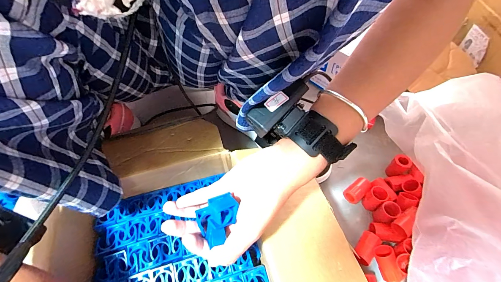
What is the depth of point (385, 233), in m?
0.312
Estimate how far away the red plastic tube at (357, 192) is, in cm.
36.8
